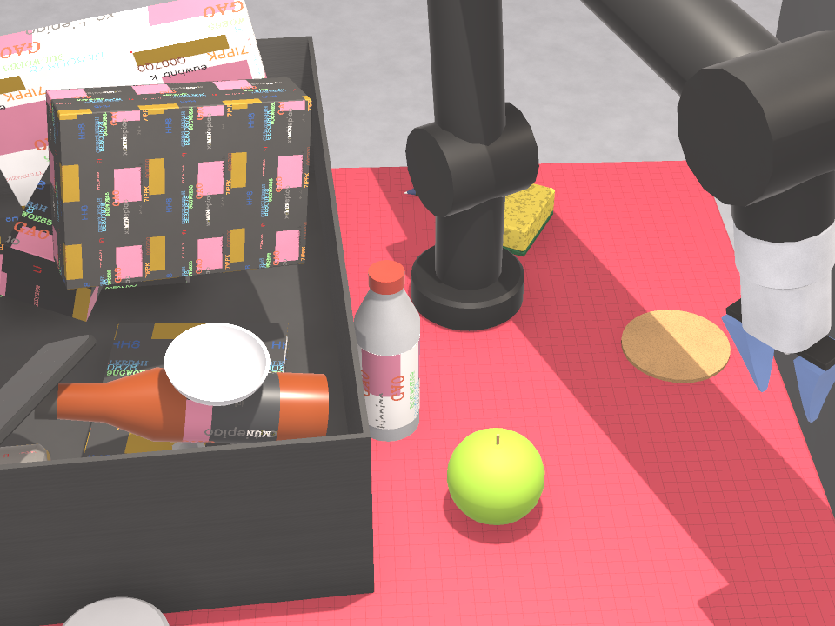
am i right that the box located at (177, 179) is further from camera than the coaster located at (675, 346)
no
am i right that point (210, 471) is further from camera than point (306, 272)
no
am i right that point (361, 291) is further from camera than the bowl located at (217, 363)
yes
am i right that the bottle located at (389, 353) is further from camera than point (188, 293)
no
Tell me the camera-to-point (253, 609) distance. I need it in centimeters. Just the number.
106.4
